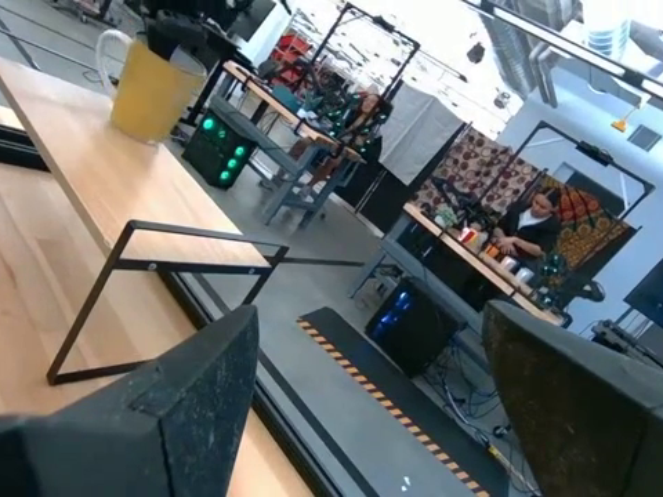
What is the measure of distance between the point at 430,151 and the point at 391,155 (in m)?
0.476

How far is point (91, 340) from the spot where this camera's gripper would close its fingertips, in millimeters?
451

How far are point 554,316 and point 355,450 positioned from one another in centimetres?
155.0

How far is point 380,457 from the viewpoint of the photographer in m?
2.031

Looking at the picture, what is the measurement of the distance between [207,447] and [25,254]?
0.553 m

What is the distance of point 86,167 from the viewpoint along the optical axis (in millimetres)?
453

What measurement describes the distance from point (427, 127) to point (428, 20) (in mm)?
1195

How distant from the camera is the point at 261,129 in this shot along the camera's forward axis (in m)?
3.864

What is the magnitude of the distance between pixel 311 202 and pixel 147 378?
4.046 metres

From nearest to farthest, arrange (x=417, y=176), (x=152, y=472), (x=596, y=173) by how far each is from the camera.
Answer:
(x=152, y=472) → (x=596, y=173) → (x=417, y=176)

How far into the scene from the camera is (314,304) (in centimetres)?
294.6

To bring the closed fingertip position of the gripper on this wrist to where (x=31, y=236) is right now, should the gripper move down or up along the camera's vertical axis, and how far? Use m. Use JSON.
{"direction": "up", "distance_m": 0.032}

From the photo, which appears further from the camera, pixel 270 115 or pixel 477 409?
pixel 270 115

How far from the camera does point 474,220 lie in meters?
3.391

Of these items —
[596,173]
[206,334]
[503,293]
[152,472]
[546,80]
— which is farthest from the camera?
[546,80]

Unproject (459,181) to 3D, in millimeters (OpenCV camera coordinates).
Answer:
(1469, -773, 5185)

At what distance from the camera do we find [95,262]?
577 millimetres

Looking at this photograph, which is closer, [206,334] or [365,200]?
[206,334]

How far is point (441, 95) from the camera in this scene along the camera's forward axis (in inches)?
205.40

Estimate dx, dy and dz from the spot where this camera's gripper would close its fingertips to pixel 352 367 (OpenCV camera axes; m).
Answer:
(0.113, 0.661, 2.451)

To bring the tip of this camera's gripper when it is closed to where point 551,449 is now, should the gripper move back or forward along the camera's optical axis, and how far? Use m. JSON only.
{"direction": "back", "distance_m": 0.029}

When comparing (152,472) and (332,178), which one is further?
(332,178)

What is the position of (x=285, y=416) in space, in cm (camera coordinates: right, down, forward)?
(-5.5, 19.7, 52.7)

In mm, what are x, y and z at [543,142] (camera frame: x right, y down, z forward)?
(2074, -1035, 4404)

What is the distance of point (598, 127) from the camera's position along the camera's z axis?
4.439 metres

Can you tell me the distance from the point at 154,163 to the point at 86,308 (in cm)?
25.3

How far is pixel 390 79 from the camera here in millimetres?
3992
